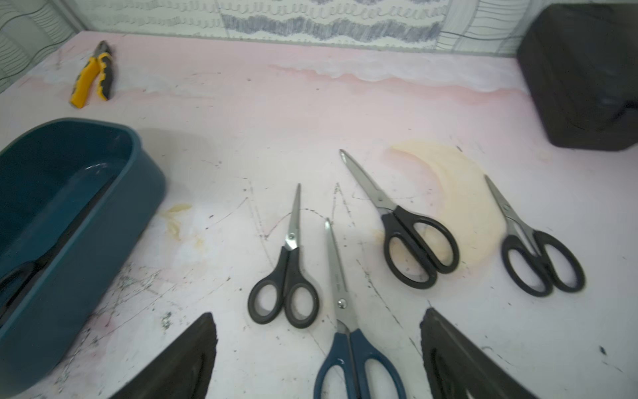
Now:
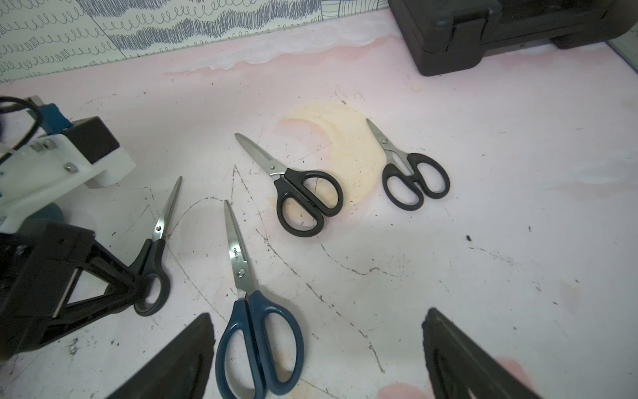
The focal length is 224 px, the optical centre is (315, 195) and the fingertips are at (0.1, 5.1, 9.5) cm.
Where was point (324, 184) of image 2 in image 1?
[434, 233]
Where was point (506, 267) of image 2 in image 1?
out of view
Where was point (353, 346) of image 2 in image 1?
out of view
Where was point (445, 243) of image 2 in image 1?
[573, 348]
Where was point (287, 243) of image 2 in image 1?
[390, 286]
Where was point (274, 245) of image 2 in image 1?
[375, 284]
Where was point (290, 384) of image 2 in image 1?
out of view
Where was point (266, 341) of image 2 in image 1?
[367, 388]
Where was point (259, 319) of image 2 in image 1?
[361, 362]
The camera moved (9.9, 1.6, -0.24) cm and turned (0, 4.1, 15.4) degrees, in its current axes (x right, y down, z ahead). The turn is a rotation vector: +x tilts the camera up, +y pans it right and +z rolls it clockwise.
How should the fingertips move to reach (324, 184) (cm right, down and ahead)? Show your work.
Match in image 1: (434, 233)
Lens distortion: small
With the camera's turn undone = (434, 233) rotated by (0, -4.1, -15.4) degrees = (420, 202)
Disparity in x = 420 - 324 = 96 px
Pixels from centre = 420 - 315 = 105 px
Depth = (focal length * move right - pixels from centre * move ahead) / disparity = (224 * 9.9 - 105 * (-0.24)) / 96 = (2217.6 - (-25.2)) / 96 = 2242.8 / 96 = 23.4 cm
Right of the camera = (x - centre x) * depth / focal length = (324 - 315) * 23.4 / 224 = 0.9 cm
Down from the camera = (y - centre y) * depth / focal length = (184 - 195) * 23.4 / 224 = -1.1 cm
Offset = (right, down, depth) - fingertips = (0.9, -1.1, 23.4) - (0.1, 5.1, 9.5) = (0.8, -6.2, 13.9) cm
If I closed now, would that point be between the fingertips? no
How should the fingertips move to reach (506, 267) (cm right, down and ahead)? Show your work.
Match in image 1: out of view, so can't triangulate
Estimated depth: about 17.5 cm
Right of the camera: about 15.0 cm
Down from the camera: about 5.3 cm
Offset = (right, down, depth) - fingertips = (15.0, 5.3, 17.5) - (0.1, 5.1, 9.5) = (14.9, 0.2, 8.0) cm
If I closed now, would that point be between the fingertips? no
